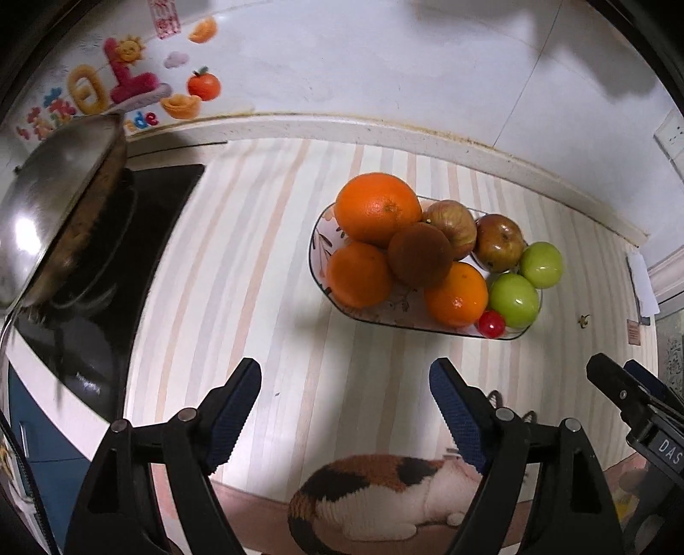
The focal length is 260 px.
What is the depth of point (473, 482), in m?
0.200
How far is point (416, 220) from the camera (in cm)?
22.9
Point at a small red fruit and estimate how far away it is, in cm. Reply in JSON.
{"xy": [490, 324], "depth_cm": 21.8}
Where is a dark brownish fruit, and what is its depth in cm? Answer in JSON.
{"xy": [419, 253], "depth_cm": 19.3}
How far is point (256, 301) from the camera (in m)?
0.266
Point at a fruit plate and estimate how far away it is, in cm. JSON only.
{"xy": [405, 309], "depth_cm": 25.5}
